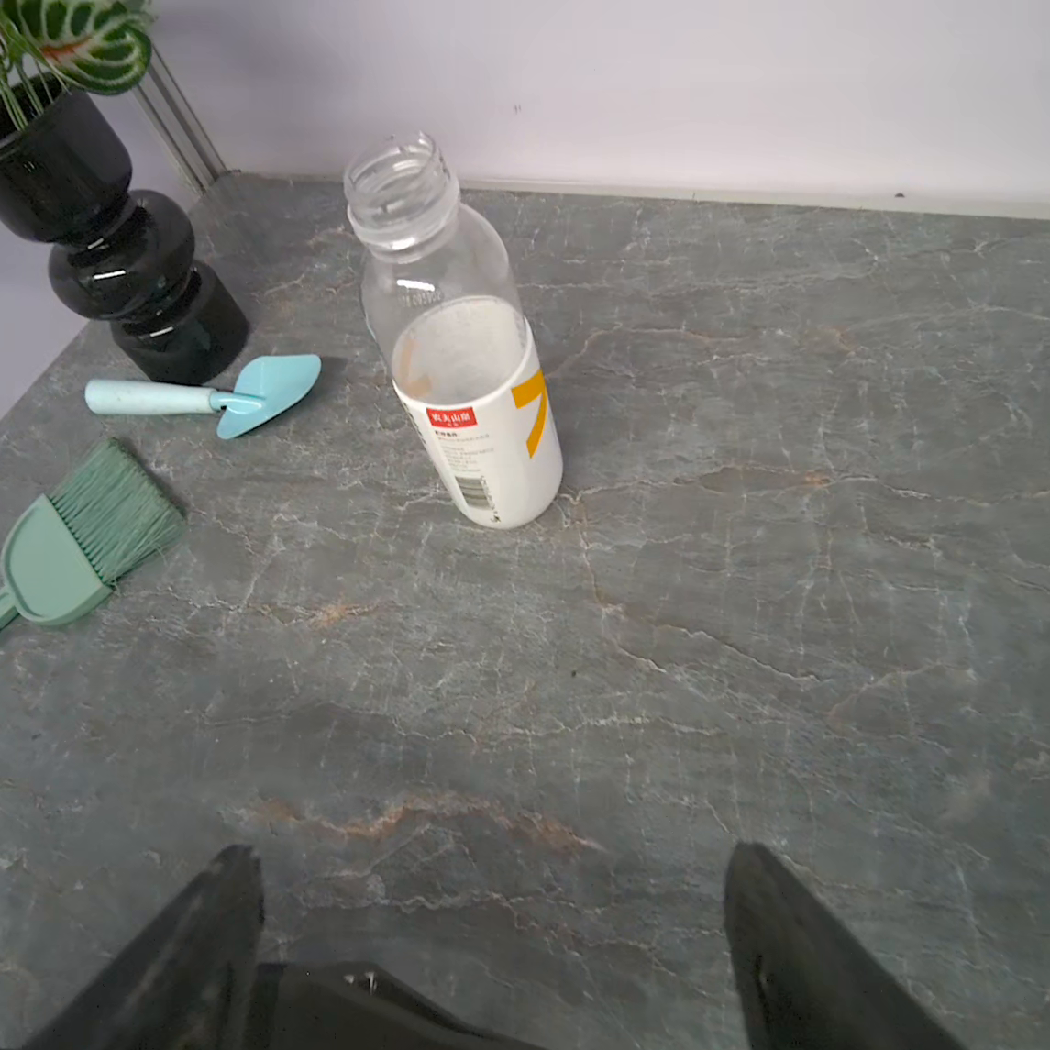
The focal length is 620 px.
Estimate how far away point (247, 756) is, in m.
0.325
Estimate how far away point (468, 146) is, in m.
0.523
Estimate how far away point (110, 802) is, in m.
0.332
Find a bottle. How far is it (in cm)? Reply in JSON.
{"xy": [444, 315], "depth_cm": 24.1}
